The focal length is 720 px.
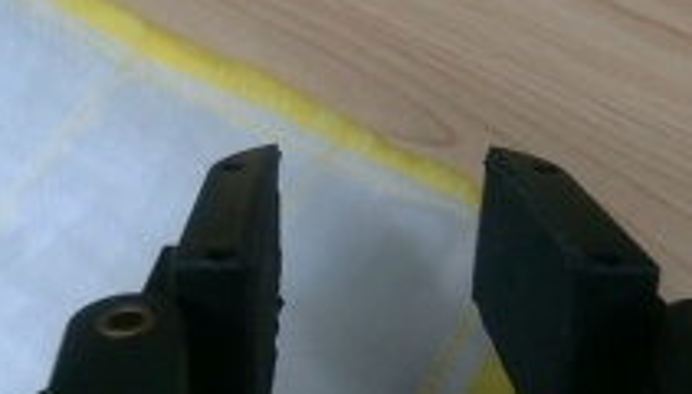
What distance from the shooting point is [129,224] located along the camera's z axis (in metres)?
0.138

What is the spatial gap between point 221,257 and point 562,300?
3.5cm

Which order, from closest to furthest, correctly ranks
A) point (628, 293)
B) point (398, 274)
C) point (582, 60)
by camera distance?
point (628, 293)
point (398, 274)
point (582, 60)

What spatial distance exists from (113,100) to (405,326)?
0.256 feet

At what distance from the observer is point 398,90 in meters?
0.151

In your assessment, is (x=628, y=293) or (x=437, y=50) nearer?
(x=628, y=293)

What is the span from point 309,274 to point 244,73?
48 millimetres

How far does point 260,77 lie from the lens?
0.152 metres

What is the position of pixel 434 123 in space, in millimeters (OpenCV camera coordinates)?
(18, -15, 148)

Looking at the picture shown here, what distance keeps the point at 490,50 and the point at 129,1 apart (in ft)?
0.273

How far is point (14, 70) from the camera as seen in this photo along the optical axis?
0.154 meters

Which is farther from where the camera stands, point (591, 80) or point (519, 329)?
point (591, 80)

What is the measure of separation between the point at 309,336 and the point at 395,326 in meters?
0.015

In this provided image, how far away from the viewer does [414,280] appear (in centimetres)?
13.3

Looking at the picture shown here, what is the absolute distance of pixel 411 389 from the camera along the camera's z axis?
12.4 centimetres

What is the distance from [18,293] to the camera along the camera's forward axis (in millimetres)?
132

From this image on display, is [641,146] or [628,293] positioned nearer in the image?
[628,293]

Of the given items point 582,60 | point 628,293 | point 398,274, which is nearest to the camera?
point 628,293

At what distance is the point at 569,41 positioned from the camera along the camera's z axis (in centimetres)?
15.6

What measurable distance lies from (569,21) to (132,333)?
0.414ft

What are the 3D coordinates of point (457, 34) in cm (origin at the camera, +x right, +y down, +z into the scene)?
(2.4, -3.6, 15.7)

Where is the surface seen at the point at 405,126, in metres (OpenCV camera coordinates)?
(0.012, -0.015, 0.147)

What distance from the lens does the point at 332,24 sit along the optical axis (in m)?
0.159
